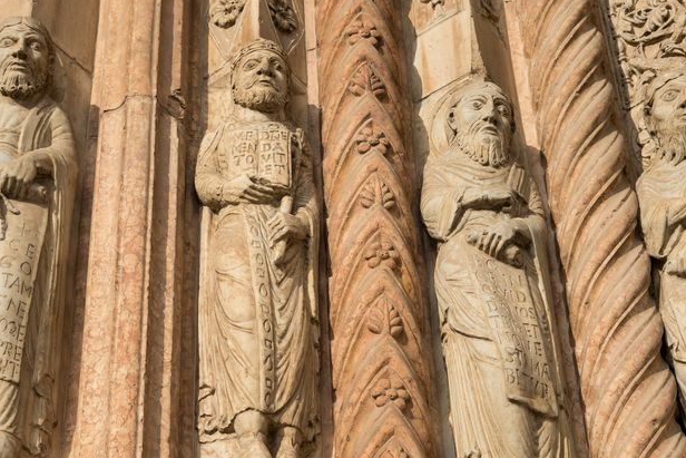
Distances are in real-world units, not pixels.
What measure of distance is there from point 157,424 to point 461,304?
1.10 m

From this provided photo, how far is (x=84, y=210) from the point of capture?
524cm

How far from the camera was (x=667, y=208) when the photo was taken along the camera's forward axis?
517 centimetres

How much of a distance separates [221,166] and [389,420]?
1.21 metres

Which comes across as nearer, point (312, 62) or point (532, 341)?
point (532, 341)

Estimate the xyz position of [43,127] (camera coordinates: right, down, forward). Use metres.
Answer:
(-1.09, -0.37, 5.28)

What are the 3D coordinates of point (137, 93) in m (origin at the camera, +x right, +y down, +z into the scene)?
(-0.76, -0.50, 5.39)

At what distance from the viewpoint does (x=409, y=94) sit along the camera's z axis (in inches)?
226

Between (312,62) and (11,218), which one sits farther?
(312,62)

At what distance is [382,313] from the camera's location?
16.0 feet

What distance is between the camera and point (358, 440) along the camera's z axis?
183 inches

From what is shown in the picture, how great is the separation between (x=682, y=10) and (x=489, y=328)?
1.88 metres

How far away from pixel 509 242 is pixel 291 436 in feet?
3.35

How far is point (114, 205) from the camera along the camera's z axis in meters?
5.12

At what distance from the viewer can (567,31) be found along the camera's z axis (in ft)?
18.5

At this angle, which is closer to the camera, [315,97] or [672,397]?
[672,397]

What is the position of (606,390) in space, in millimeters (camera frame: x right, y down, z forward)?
(864, 530, 4782)

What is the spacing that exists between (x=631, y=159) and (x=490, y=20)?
33.7 inches

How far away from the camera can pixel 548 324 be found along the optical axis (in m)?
4.95

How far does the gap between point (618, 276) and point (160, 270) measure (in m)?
1.57

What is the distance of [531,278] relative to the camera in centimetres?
505
